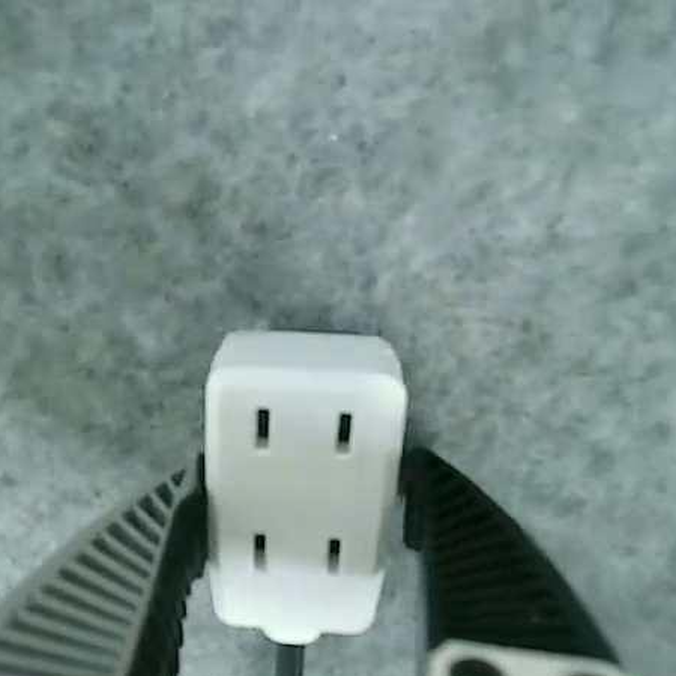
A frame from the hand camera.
Does the white outlet socket have a width larger than 1cm? Return a boolean.
True

Tell me the distance between the camera and the white outlet socket.
10cm.

Work out how long the white outlet socket is.
6cm.

